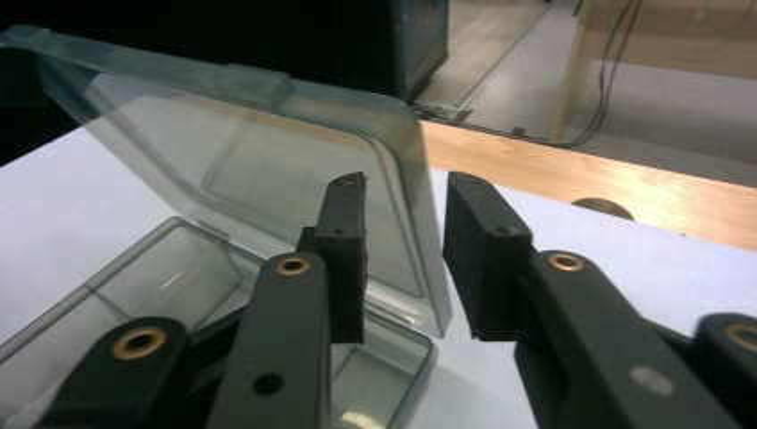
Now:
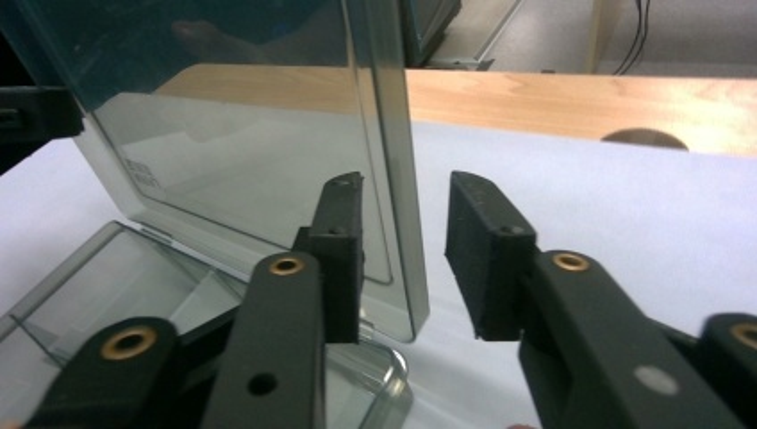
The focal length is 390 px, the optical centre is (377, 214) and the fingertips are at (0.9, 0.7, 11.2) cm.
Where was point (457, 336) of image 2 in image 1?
[455, 336]
